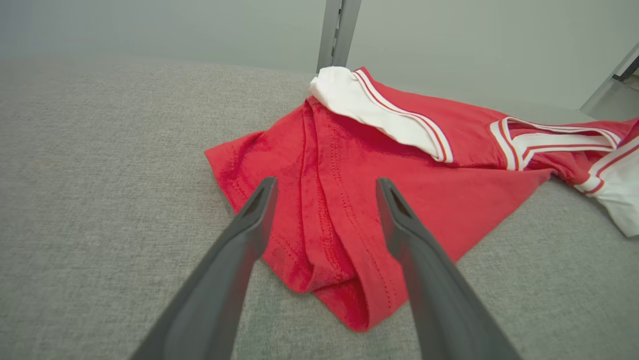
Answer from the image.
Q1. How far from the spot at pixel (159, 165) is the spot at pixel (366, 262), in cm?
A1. 15.5

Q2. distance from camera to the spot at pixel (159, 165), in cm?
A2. 17.1

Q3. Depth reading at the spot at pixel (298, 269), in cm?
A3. 13.4

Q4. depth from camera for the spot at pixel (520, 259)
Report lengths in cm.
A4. 16.5

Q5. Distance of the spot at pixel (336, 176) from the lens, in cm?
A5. 17.9

